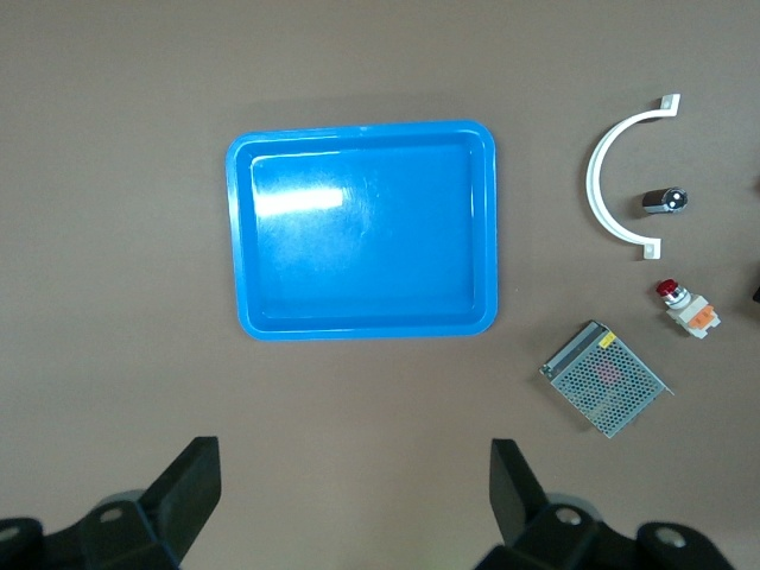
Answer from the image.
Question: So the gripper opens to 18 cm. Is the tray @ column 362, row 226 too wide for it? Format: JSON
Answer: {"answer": true}

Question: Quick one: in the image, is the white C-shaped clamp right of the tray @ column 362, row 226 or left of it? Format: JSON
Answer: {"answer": "right"}

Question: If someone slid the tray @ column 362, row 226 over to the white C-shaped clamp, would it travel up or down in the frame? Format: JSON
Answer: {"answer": "up"}

